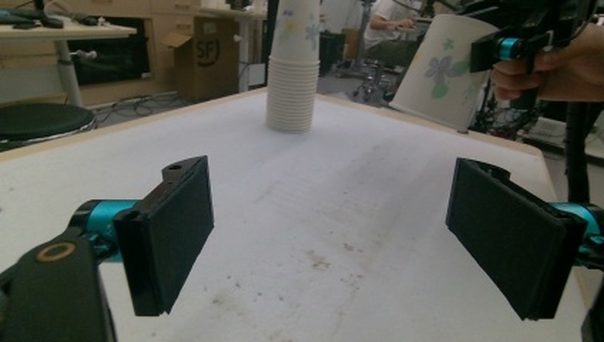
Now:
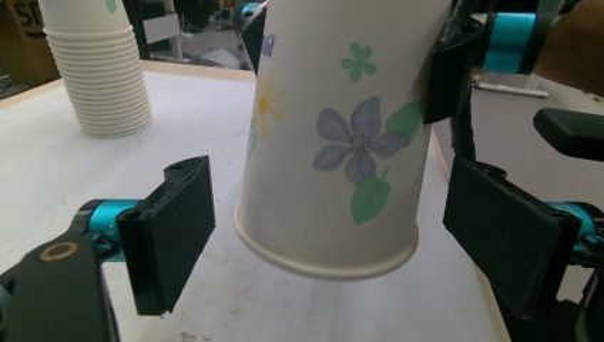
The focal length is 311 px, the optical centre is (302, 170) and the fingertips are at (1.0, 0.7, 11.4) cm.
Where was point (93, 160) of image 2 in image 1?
[276, 143]
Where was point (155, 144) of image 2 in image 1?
[313, 142]
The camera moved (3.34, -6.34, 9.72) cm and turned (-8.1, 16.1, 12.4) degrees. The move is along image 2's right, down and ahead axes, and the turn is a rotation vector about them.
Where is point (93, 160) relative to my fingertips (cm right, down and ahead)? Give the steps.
In image 1: (276, 143)
Lens distortion: small
Corrected for the turn = (276, 143) rotated by (8.1, -16.1, -12.4) degrees = (171, 111)
Disparity in x = 171 - 93 = 78 px
Pixels from centre = 171 - 302 = -131 px
Depth = (focal length * move right - pixels from centre * move ahead) / disparity = (311 * 3.34 - (-131) * 9.72) / 78 = (1038.74 - (-1273.32)) / 78 = 2312.06 / 78 = 29.6 cm
Right of the camera ~ -20.1 cm
Down from the camera ~ -1.0 cm
From the fingertips = (right, down, depth) - fingertips = (-20.1, -1.0, 29.6) - (1.0, 0.7, 11.4) = (-21.1, -1.7, 18.2) cm
Would the fingertips close on that exact spot? no
